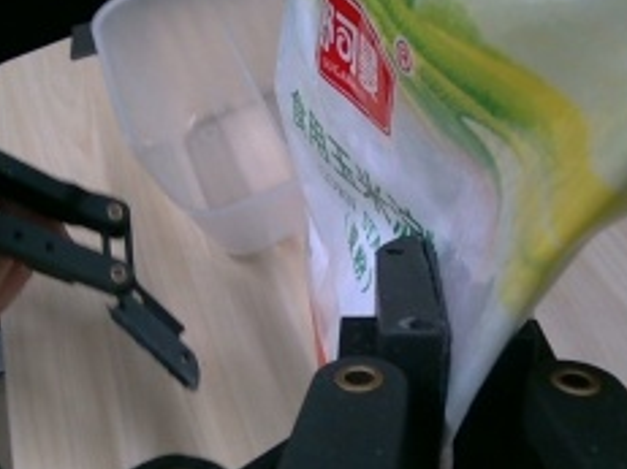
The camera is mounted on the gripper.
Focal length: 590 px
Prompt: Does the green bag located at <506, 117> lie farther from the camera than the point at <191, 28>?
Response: no

